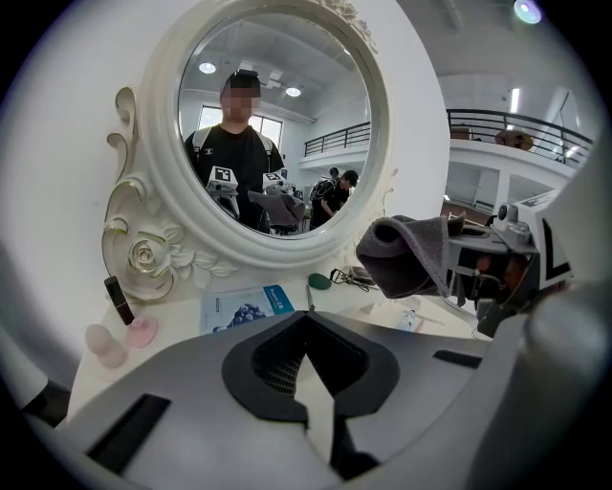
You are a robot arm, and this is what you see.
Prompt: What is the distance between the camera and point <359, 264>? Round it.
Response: 42 centimetres.

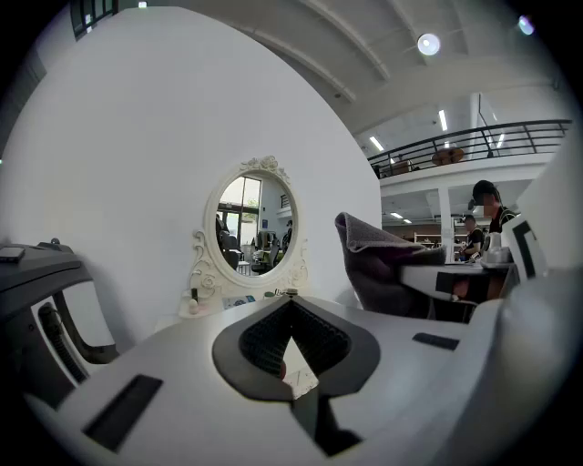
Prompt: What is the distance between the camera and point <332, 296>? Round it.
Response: 102 centimetres.

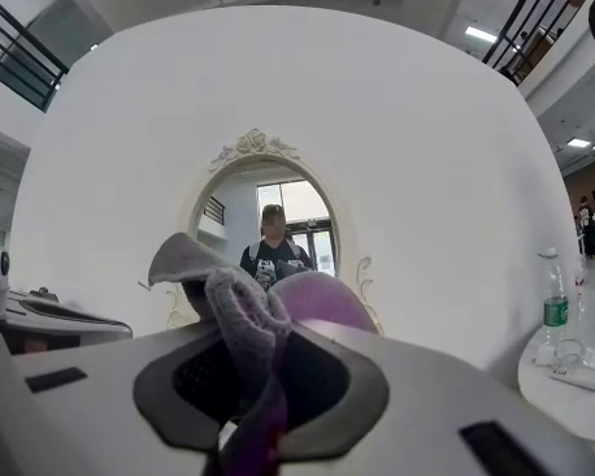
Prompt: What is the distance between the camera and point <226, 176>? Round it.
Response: 62 centimetres.

